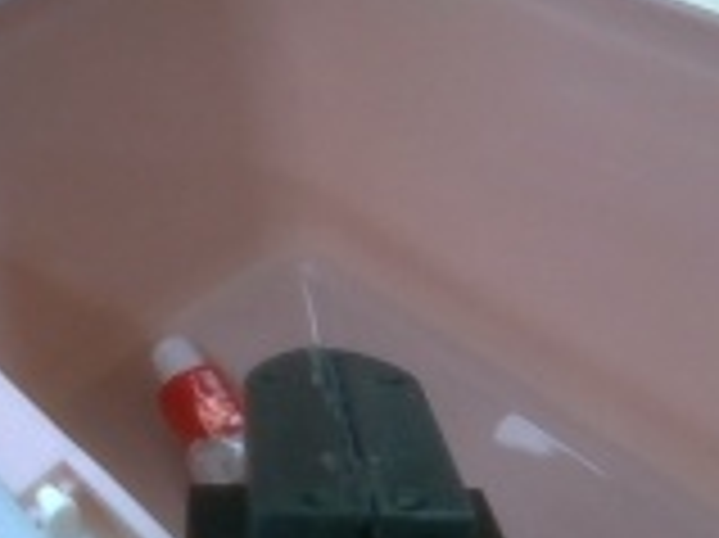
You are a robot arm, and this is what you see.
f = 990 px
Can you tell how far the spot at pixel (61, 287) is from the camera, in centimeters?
The spot at pixel (61, 287) sits about 27 cm away.

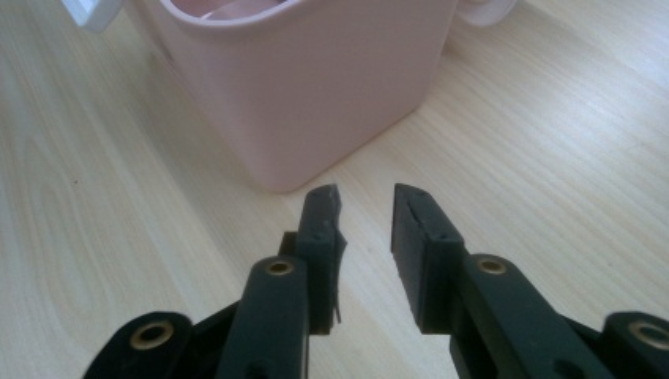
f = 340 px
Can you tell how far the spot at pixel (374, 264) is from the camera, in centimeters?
The spot at pixel (374, 264) sits about 20 cm away.

